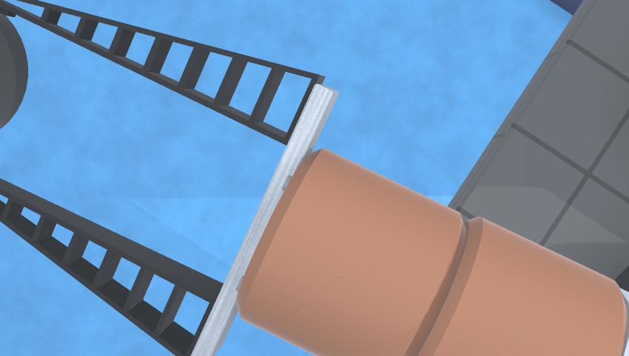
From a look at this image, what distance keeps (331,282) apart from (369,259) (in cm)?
1.2

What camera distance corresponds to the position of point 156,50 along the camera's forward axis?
0.741 ft

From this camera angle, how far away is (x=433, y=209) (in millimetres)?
218

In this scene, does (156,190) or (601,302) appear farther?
(156,190)

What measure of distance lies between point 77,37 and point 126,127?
1.150 metres

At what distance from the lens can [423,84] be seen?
1.345m

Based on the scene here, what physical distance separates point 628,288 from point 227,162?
1.025m

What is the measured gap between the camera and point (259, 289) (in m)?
0.208

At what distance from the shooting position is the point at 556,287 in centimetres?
20.6

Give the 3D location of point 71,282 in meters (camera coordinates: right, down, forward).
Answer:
(-0.445, 0.192, 1.350)

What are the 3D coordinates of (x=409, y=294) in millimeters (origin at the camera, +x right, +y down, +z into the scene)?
(26, 32, 201)

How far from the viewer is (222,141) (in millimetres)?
1347

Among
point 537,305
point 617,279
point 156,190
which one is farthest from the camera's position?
point 156,190

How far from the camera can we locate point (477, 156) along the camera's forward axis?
4.419 ft

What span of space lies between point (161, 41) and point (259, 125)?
4.0cm

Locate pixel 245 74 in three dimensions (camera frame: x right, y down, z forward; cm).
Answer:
(-12.5, -18.9, 134.5)

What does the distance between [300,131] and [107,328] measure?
122.7cm

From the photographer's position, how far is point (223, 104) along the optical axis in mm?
231

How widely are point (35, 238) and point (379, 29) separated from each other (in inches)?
45.77

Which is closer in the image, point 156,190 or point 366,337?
point 366,337

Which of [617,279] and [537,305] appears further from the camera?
[617,279]

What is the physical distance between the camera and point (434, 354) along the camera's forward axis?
20.0 cm

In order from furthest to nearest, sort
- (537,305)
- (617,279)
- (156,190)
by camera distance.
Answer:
(156,190) > (617,279) > (537,305)
